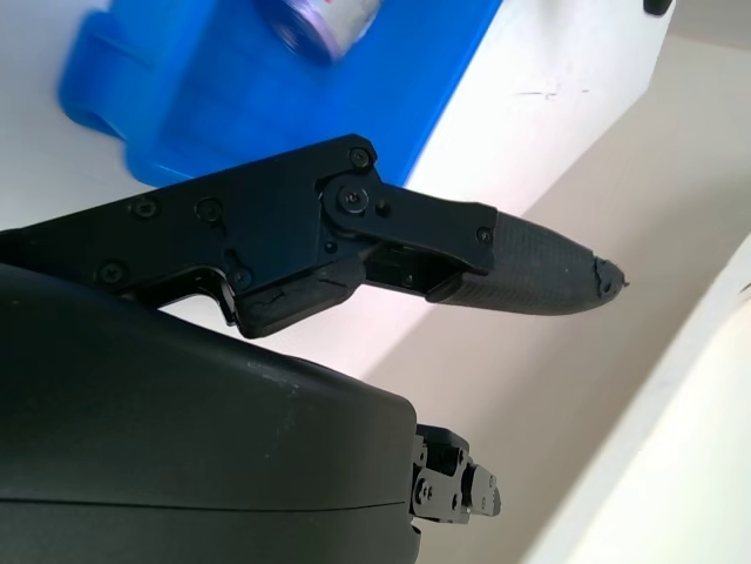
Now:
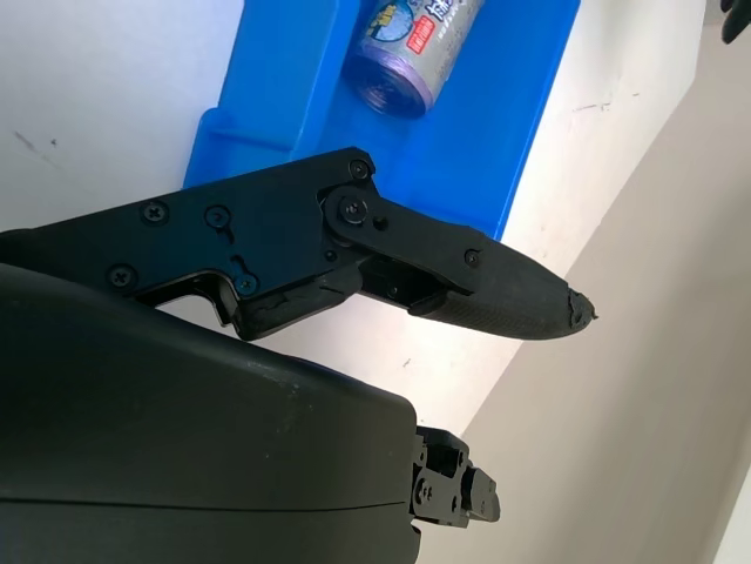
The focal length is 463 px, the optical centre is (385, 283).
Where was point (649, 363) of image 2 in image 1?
[550, 348]
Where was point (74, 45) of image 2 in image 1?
out of view
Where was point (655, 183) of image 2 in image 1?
[592, 181]
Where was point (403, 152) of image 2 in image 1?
[321, 101]
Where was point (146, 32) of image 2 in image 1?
out of view
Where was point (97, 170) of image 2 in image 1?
out of view
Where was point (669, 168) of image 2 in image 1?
[608, 169]
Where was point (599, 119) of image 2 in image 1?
[543, 107]
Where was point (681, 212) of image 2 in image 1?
[609, 213]
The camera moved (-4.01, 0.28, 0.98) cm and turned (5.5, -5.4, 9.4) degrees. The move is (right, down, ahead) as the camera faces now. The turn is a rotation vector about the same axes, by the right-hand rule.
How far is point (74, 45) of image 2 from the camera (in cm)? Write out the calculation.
Same point in image 1: out of view, so can't triangulate
Depth ≈ 15.9 cm
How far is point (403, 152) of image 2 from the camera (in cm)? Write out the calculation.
Same point in image 1: (321, 101)
Lens distortion: small
Corrected for the turn = (321, 101) rotated by (-5.5, 5.4, -9.4) degrees = (342, 161)
Shift in x = 342 − 403 = -61 px
Pixels from centre = 342 − 385 = -43 px
Depth = (focal length × move right − pixels from centre × move ahead) ÷ shift = (463 × (-4.01) − (-43) × 0.98) ÷ (-61) = (-1856.63 − (-42.14)) ÷ (-61) = -1814.49 ÷ (-61) = 29.7 cm
